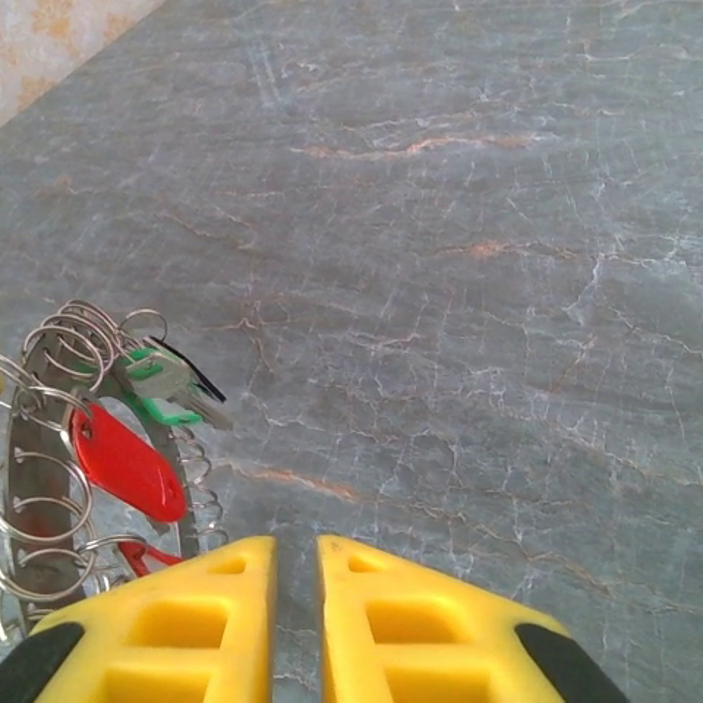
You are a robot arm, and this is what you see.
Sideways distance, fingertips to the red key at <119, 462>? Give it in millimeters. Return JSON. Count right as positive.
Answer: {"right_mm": -45}
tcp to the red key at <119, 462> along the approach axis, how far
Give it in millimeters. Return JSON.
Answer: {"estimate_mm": 48}
